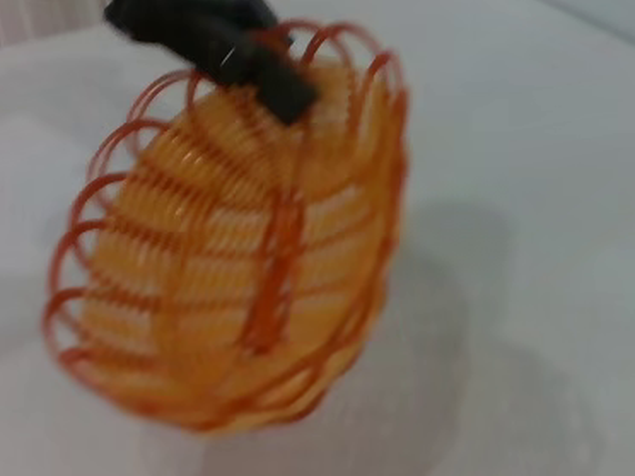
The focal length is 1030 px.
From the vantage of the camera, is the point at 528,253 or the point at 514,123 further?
the point at 514,123

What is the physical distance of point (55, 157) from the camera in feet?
1.916

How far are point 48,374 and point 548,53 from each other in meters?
0.378

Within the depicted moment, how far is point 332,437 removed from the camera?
0.370 metres

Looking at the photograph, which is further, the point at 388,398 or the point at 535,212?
the point at 535,212

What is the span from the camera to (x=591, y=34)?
661 millimetres

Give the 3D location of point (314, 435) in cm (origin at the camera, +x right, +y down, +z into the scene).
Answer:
(-0.1, 7.2, 37.1)

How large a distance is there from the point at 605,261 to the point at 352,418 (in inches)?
5.60

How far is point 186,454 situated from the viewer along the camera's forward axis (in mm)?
369

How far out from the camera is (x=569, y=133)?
0.550m

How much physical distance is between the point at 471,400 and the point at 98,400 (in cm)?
14.3

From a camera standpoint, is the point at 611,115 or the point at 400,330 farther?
the point at 611,115

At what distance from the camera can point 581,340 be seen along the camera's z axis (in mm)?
404

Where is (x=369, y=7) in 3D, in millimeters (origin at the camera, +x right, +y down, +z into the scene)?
(37, -164, 742)

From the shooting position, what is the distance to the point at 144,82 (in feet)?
2.178

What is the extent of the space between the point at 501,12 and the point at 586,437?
419mm

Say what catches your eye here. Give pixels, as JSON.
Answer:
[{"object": "basket", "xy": [238, 249]}]

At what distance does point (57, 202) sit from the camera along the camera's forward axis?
54.0 centimetres
